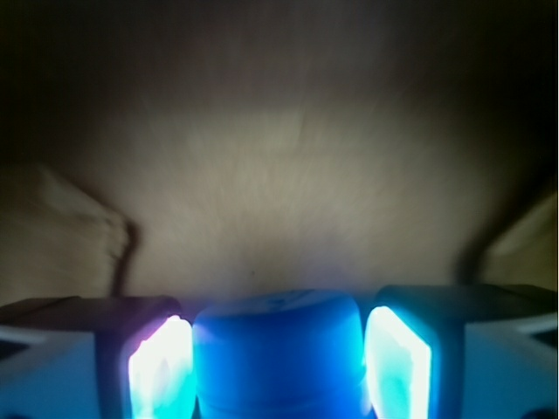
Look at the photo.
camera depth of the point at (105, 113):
88 mm
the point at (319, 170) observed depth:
90 mm
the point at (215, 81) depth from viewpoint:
84 mm
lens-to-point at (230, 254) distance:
91 mm
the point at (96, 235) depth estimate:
89 mm
